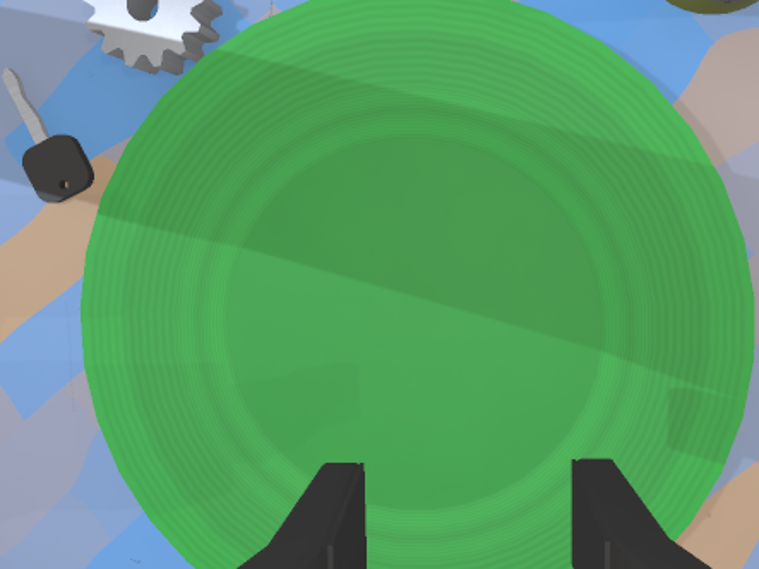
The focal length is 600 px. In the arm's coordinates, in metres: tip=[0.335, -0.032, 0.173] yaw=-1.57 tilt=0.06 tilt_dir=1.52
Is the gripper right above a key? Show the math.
Key: at (50, 153)
Where the gripper would land: (484, 352)
Error right in the picture ≈ -0.181 m
Error up in the picture ≈ 0.085 m
Picture right, in the arm's axes = (cos(yaw), sin(yaw)) = (cos(-1.57), sin(-1.57)) = (0.001, -1.000)
Picture up, in the arm's axes = (-sin(yaw), cos(yaw)) = (1.000, 0.001)
Move = error right × picture right + error up × picture up = -0.181 × (0.001, -1.000) + 0.085 × (1.000, 0.001) = (0.085, 0.181) m
New position = tip + move = (0.335, -0.032) + (0.085, 0.181) = (0.420, 0.149) m
Length of the move = √(0.085² + 0.181²) = 0.200 m
Lined up (within 0.02 m)? 0.200 ≥ 0.02, so no
